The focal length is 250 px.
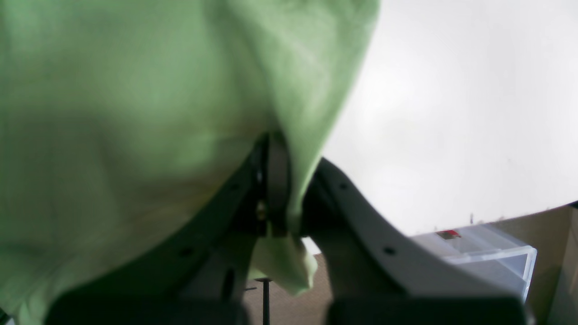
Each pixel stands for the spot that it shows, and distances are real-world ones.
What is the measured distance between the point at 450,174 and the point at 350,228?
13.1 centimetres

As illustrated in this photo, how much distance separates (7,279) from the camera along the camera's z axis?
0.127 metres

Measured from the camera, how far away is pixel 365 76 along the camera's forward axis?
0.141 metres

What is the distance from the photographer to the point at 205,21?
115 millimetres

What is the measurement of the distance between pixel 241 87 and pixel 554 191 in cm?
22.8

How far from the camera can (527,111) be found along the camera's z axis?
159mm

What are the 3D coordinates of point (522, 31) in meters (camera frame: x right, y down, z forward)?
(0.141, -0.080, 0.148)

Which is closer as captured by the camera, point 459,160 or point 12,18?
point 12,18

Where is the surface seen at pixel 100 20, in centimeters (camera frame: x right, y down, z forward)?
(-8.5, -6.4, 11.0)

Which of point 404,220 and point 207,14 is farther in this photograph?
point 404,220

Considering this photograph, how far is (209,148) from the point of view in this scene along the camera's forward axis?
12.8 cm

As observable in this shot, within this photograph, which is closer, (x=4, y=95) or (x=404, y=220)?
(x=4, y=95)

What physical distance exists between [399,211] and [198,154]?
0.428 ft

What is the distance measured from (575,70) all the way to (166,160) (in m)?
0.259

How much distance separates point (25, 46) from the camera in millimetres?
107

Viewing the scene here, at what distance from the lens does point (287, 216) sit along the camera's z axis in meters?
0.096

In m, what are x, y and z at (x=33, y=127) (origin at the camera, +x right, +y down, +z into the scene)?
(-0.121, -0.016, 0.115)

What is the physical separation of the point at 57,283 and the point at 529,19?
0.308 meters

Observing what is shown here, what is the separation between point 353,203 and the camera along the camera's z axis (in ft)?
0.250

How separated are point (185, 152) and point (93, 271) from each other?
8.0 cm

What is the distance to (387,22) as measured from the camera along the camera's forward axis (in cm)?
13.7
